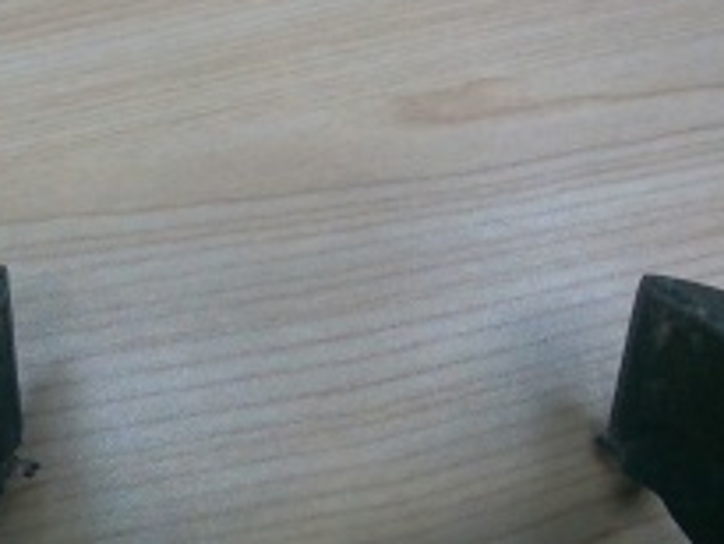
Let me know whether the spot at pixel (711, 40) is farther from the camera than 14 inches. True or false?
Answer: false
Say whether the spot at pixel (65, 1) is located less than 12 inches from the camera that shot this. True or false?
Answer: true
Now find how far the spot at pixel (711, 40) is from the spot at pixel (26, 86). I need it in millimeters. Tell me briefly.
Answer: The spot at pixel (26, 86) and the spot at pixel (711, 40) are 120 millimeters apart.
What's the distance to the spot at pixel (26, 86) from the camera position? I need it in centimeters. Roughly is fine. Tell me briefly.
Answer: The range from the camera to the spot at pixel (26, 86) is 12 centimeters.
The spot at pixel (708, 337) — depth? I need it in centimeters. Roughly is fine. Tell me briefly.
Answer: Seen from the camera, the spot at pixel (708, 337) lies at a depth of 8 centimeters.
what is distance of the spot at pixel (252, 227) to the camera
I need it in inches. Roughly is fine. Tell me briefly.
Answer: From the viewpoint of this photo, the spot at pixel (252, 227) is 5 inches away.
